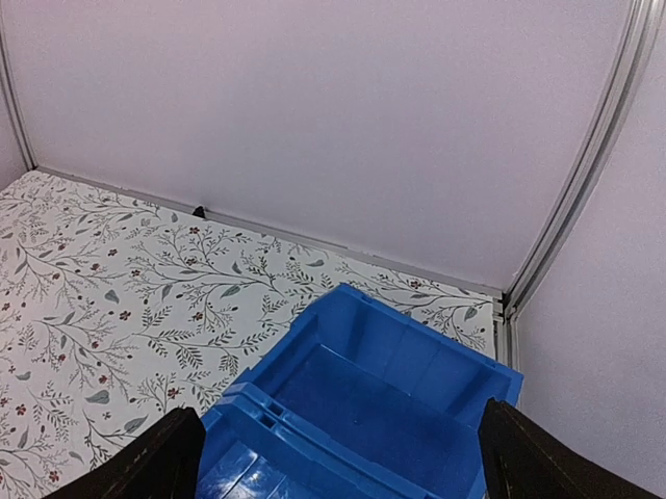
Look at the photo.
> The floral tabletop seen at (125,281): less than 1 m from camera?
yep
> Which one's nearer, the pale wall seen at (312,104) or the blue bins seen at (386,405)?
the blue bins
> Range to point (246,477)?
around 294 mm
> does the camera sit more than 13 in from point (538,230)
yep
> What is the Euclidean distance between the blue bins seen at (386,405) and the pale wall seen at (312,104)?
around 387 mm
